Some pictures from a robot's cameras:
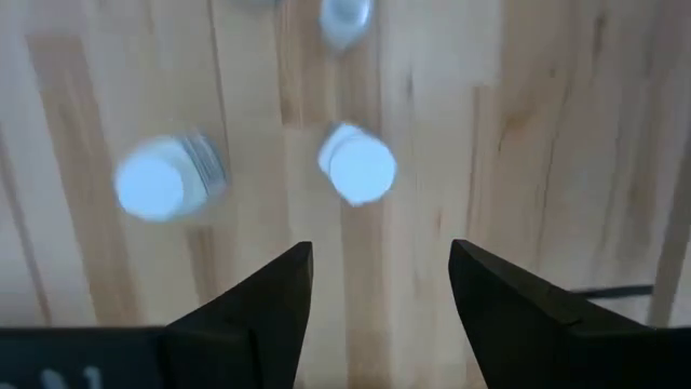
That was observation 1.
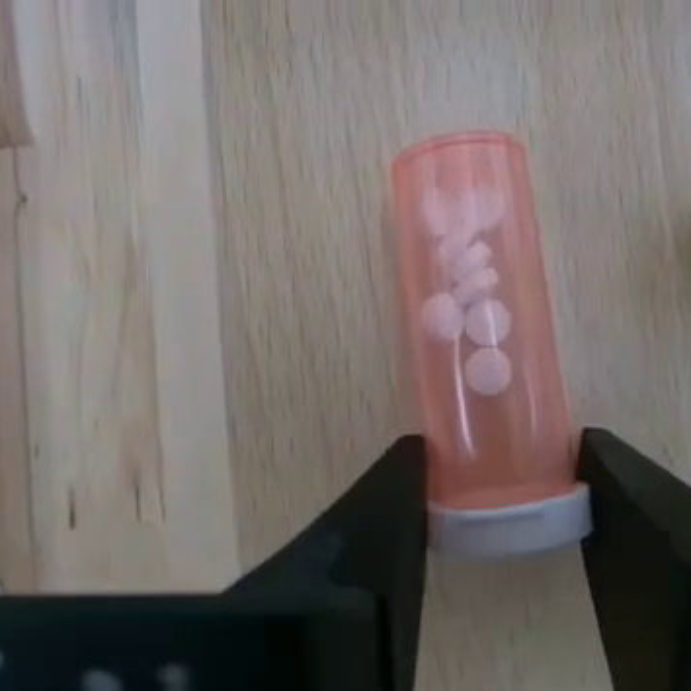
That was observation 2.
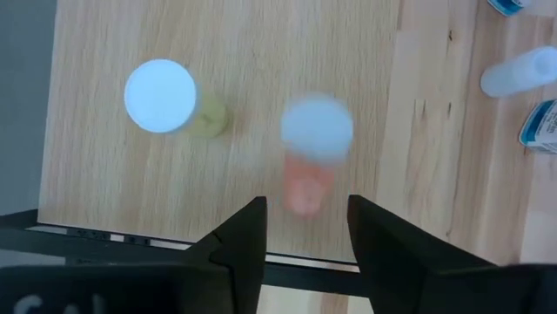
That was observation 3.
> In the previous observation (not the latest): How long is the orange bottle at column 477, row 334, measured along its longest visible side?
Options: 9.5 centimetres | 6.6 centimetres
6.6 centimetres
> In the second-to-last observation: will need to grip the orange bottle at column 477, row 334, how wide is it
2.3 centimetres
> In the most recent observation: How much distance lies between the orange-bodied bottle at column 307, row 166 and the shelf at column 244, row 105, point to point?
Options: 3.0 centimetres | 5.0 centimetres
5.0 centimetres
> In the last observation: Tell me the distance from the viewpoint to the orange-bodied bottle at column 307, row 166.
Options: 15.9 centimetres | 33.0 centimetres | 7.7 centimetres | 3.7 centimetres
15.9 centimetres
